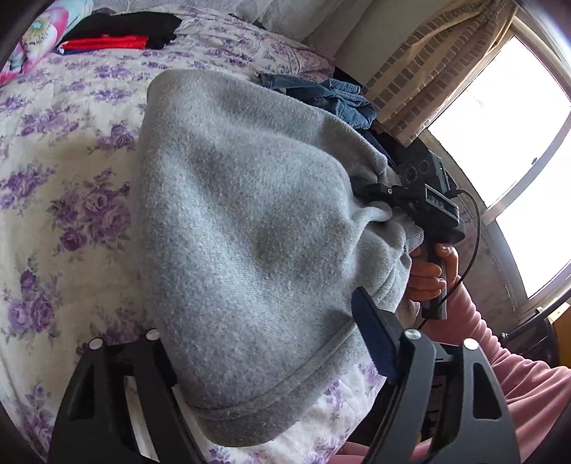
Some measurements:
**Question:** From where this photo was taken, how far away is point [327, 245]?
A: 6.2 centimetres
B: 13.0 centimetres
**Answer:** B

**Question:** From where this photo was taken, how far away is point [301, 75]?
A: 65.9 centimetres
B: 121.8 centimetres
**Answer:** A

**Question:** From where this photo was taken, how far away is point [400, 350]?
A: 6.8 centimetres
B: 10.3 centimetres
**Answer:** A

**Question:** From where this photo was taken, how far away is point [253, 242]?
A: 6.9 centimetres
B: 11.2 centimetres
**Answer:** B

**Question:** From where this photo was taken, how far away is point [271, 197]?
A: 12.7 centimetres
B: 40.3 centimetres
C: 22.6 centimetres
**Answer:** A

